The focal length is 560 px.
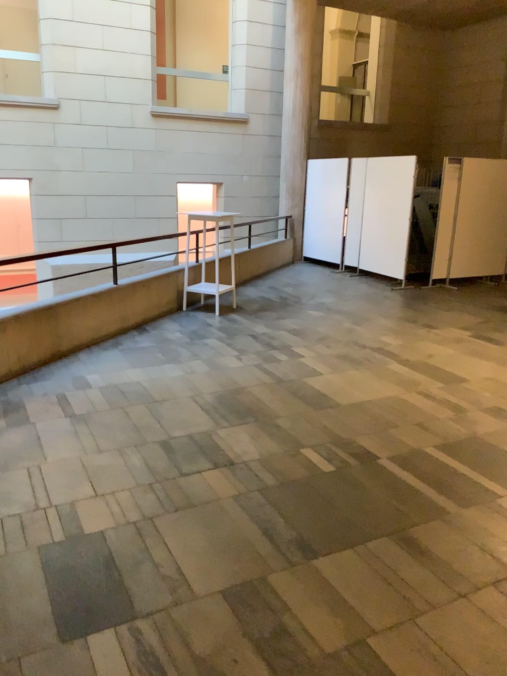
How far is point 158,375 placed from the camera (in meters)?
4.61

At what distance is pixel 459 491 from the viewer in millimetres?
3041

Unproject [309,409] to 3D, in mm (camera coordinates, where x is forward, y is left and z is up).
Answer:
(4082, -410, -571)

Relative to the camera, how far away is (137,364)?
482 centimetres

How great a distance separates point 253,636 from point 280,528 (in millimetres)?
668

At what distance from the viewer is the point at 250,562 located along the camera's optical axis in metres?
2.43

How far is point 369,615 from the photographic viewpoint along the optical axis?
2158 millimetres

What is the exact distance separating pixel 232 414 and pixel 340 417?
76 cm

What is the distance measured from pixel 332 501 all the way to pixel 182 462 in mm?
908

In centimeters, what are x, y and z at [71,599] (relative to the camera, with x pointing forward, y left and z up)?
(219, 70, -105)

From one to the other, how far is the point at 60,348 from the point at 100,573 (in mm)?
2947

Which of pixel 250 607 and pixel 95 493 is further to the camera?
pixel 95 493

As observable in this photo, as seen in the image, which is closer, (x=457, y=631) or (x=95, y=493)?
(x=457, y=631)

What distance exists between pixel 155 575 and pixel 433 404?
2616 mm

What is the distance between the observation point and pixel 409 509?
287 cm

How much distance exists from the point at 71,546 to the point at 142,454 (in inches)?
35.2

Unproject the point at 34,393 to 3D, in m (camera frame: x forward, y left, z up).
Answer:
(4.19, 1.62, -0.47)

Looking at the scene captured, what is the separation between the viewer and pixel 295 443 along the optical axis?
356 cm

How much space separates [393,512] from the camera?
284 centimetres

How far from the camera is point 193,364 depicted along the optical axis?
4.87m
